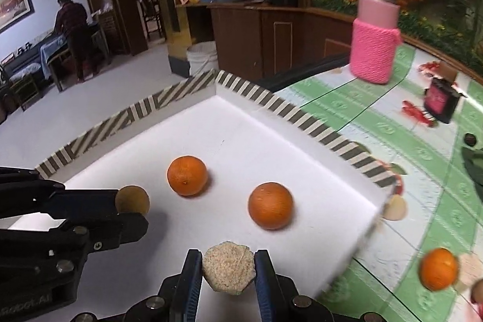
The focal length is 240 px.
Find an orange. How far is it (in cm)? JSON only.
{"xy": [188, 175], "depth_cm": 17.6}
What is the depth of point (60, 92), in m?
2.569
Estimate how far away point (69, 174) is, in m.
0.204
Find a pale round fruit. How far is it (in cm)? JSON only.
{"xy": [132, 198], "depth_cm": 14.4}
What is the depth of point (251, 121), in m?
0.242
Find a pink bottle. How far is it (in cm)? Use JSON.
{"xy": [376, 38], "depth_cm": 25.2}
